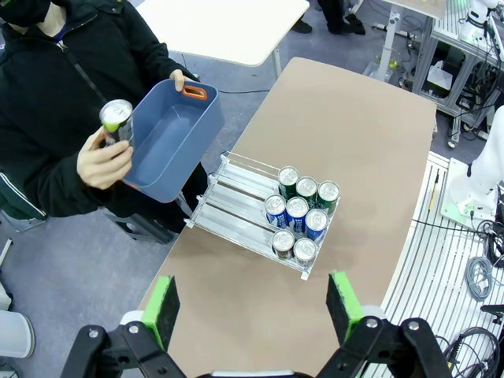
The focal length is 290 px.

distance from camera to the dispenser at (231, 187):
85.1 cm.
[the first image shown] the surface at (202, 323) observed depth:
70.2 cm.
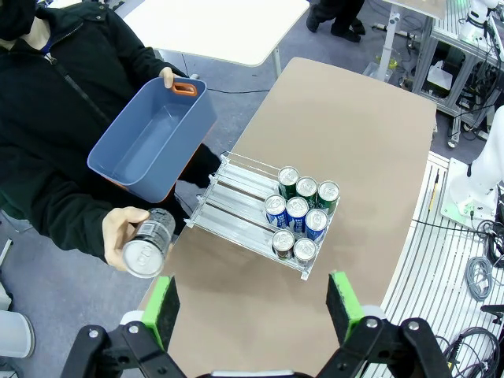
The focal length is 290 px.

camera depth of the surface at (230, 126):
210.6 cm.
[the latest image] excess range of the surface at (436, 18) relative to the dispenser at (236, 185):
23.8 cm.
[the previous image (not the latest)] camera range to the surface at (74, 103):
54.9 cm.
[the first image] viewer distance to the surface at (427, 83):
169.4 cm.
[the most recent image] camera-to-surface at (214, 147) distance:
204.6 cm.
